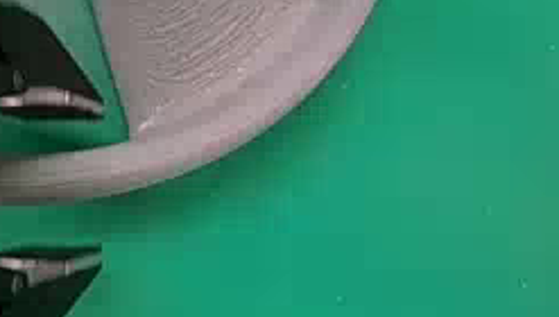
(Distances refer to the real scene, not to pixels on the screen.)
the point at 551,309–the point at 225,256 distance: 9.7 inches
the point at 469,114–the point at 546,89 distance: 2.9 inches
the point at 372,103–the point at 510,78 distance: 4.4 inches
